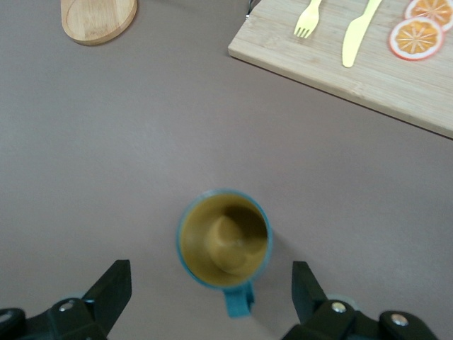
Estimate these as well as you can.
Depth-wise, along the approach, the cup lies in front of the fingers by 153 mm.
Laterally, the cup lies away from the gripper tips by 5 mm to the right.
